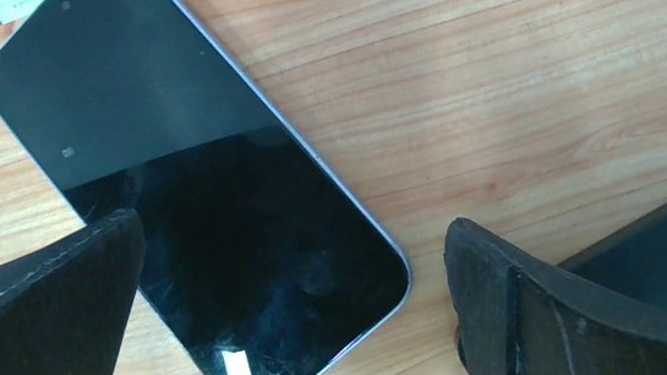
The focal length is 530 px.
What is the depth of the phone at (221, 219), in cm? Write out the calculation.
Physical span ~ 14.5 cm
Edge pixels: (38, 9), (340, 355)
Span in the image = sqrt((340 - 38)**2 + (355 - 9)**2) = 459 px
Distance = focal length * physical span / span in the image = 530 * 14.5 / 459 = 16.7 cm
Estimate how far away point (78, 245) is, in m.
0.114
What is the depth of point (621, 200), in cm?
14.4
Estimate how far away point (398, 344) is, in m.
0.155
